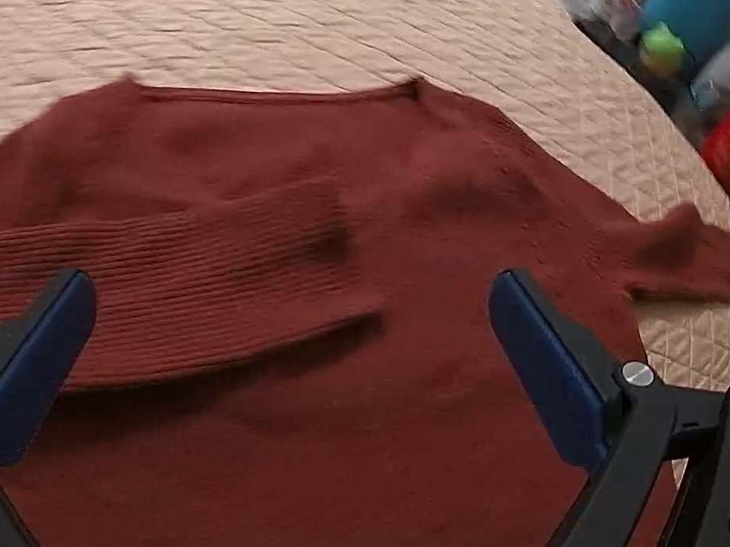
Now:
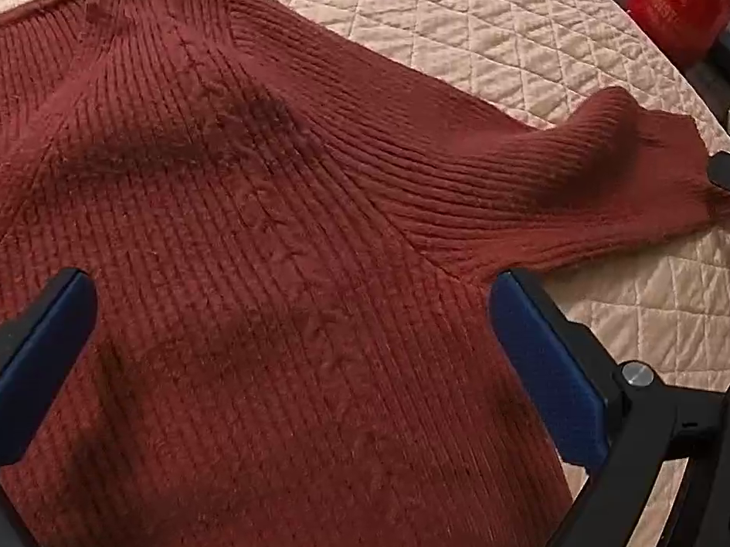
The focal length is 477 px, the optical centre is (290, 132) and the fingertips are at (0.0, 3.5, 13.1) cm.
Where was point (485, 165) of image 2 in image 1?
[621, 236]
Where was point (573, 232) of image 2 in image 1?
[658, 282]
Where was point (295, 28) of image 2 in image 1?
[530, 144]
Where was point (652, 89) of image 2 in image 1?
[710, 211]
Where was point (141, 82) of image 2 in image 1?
[468, 160]
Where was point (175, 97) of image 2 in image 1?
[486, 172]
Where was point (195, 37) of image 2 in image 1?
[489, 140]
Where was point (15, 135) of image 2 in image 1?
[395, 173]
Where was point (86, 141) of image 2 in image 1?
[444, 187]
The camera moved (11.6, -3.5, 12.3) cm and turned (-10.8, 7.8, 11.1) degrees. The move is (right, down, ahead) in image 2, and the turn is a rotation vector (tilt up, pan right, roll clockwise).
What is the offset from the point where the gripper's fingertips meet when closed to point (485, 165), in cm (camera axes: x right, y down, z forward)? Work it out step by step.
Match in image 1: (621, 236)
Lens distortion: too large to triangulate
Depth by eye ~ 16.2 cm
Right of the camera ~ 7.1 cm
Down from the camera ~ 1.2 cm
Offset = (right, down, depth) - fingertips = (7.1, 1.2, 16.2) - (0.0, 3.5, 13.1) = (7.1, -2.3, 3.1) cm
Would closing now pinch that exact spot? no
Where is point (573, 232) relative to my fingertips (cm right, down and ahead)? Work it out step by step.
Match in image 1: (658, 282)
Lens distortion: too large to triangulate
Depth by eye ~ 15.5 cm
Right of the camera ~ 10.8 cm
Down from the camera ~ 3.8 cm
Offset = (right, down, depth) - fingertips = (10.8, 3.8, 15.5) - (0.0, 3.5, 13.1) = (10.8, 0.3, 2.4) cm
Would closing now pinch that exact spot? no
